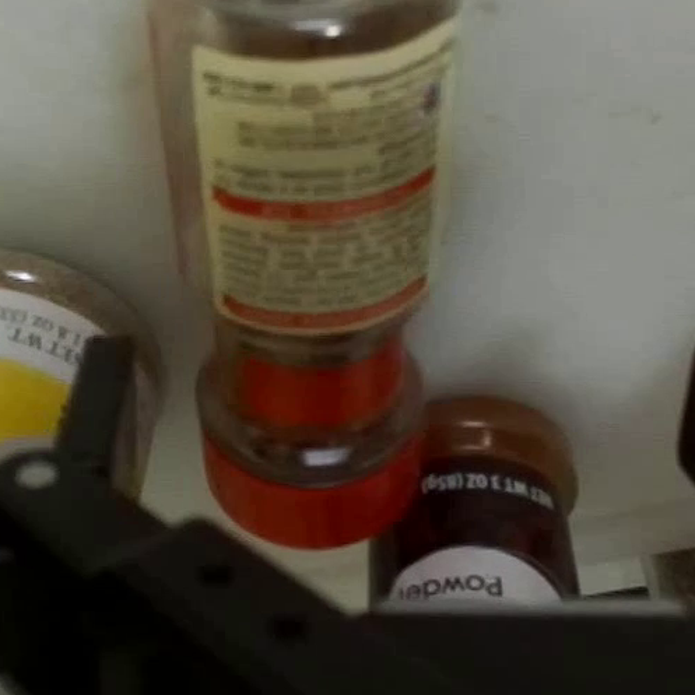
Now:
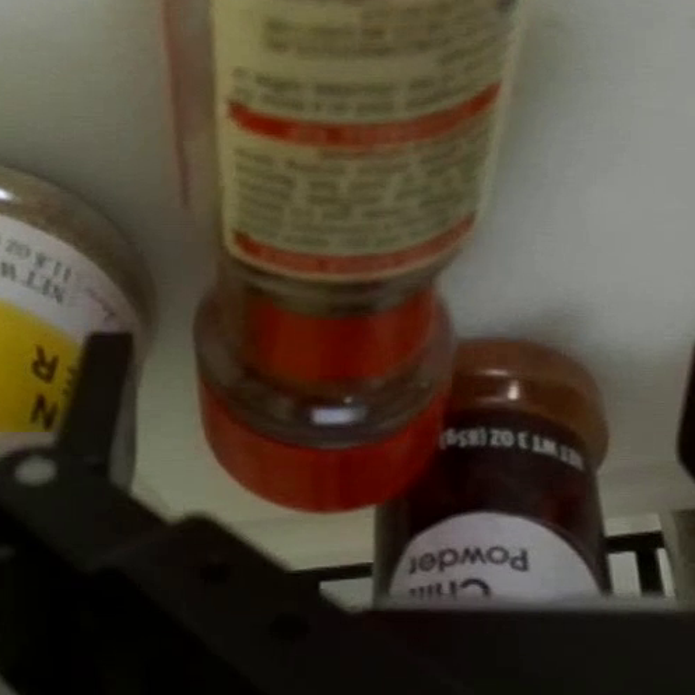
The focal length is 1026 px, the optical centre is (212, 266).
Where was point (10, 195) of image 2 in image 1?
[34, 277]
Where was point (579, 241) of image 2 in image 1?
[533, 302]
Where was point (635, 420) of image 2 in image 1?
[601, 464]
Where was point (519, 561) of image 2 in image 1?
[494, 588]
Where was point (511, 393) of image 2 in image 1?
[483, 441]
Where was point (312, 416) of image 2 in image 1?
[302, 458]
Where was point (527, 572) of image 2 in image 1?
[500, 596]
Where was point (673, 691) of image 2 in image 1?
on the gripper
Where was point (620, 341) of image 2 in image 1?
[579, 392]
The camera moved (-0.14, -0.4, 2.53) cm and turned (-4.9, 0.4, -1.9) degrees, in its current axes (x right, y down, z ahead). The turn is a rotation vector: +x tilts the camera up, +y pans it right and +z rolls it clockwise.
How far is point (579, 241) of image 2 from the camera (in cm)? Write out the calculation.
Same point in image 1: (533, 302)
Lens distortion: small
Corrected for the turn = (533, 302) rotated by (4.9, -0.4, 1.9) degrees = (525, 225)
Disparity in x = 525 - 579 = -54 px
Pixels from centre = 525 - 212 = 313 px
Depth = (focal length × move right - pixels from centre × move ahead) / disparity = (1026 × (-0.14) - 313 × 2.53) / (-54) = (-143.64 - 791.89) / (-54) = -935.53 / (-54) = 17.3 cm
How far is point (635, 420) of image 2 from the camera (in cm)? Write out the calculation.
Same point in image 1: (601, 464)
Lens distortion: small
Corrected for the turn = (601, 464) rotated by (4.9, -0.4, 1.9) degrees = (583, 386)
Disparity in x = 583 - 635 = -52 px
Pixels from centre = 583 - 212 = 371 px
Depth = (focal length × move right - pixels from centre × move ahead) / disparity = (1026 × (-0.14) - 371 × 2.53) / (-52) = (-143.64 - 938.63) / (-52) = -1082.27 / (-52) = 20.8 cm
